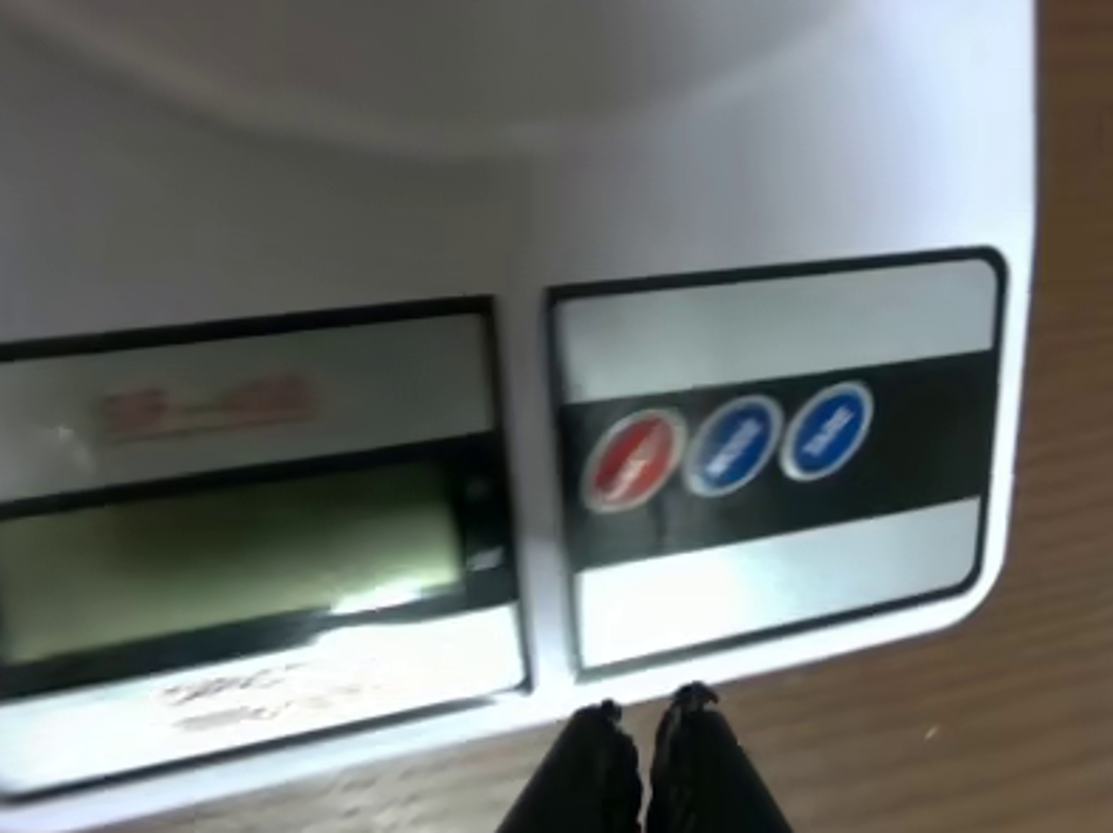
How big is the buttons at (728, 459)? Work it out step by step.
Actual span ≈ 1.5 cm
Edges: (715, 494), (753, 397)
Apparent span = √((753 − 715)² + (494 − 397)²) = 104 px
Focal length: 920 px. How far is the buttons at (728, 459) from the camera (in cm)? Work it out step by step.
Depth = focal length × actual span / apparent span = 920 × 1.5 / 104 = 13.3 cm
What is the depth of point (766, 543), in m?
0.134
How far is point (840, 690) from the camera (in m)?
0.162
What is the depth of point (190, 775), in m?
0.115
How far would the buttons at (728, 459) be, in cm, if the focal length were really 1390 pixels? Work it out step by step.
Depth = focal length × actual span / apparent span = 1390 × 1.5 / 104 = 20.0 cm
